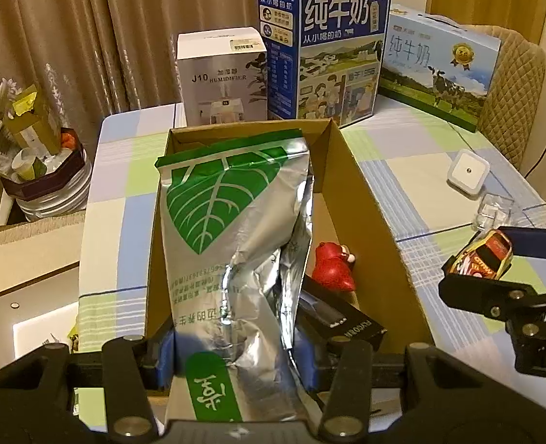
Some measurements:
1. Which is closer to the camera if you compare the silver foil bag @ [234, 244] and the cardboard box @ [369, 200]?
the silver foil bag
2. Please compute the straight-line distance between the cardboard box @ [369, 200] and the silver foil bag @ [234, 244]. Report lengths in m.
About 0.253 m.
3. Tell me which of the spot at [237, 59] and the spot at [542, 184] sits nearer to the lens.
The spot at [237, 59].
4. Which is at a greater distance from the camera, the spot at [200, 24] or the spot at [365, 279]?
The spot at [200, 24].
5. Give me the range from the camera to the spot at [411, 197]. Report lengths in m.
0.544 m, roughly.
